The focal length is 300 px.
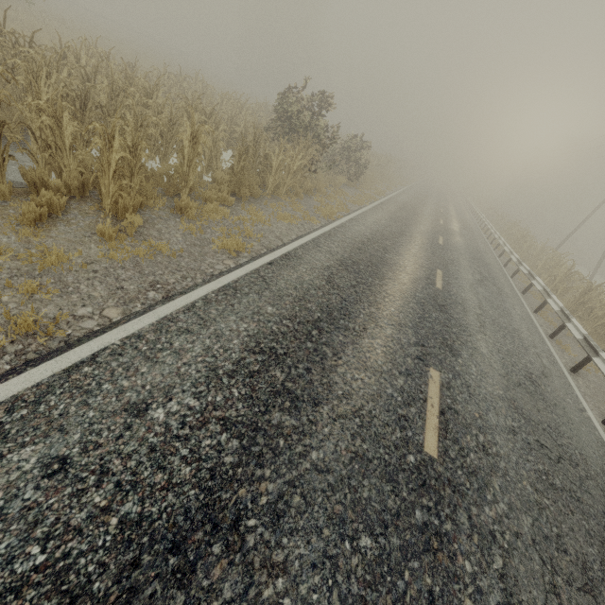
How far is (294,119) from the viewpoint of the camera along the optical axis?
13383 mm

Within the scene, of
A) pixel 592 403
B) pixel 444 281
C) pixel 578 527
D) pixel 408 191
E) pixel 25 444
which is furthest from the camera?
pixel 408 191

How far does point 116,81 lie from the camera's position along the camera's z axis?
720cm

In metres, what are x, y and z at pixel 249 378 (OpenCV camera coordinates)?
(-0.60, 0.86, 3.41)

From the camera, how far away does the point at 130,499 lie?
2150 millimetres

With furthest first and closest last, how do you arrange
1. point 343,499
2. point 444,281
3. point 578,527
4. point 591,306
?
1. point 591,306
2. point 444,281
3. point 578,527
4. point 343,499

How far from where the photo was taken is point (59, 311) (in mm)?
3398

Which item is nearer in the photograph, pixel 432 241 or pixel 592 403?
pixel 592 403

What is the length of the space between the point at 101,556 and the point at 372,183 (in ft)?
74.8

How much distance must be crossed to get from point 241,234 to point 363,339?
3.70 meters

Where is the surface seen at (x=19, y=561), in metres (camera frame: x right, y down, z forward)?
(-1.63, 1.49, 1.74)

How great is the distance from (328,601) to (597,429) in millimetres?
6754

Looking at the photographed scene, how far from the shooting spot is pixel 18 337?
2971mm

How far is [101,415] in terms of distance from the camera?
2537 mm

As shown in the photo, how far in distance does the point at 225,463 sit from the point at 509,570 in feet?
9.21

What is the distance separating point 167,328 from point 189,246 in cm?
243

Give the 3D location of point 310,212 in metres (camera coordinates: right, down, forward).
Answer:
(0.27, -3.08, 10.31)

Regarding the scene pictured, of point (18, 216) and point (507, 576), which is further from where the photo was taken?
point (18, 216)

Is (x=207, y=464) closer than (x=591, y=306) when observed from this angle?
Yes

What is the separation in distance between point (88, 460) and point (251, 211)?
6880 millimetres

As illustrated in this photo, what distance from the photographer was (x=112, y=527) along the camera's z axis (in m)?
2.00

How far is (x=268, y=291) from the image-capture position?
5.04 metres

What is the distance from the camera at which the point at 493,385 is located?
541 centimetres
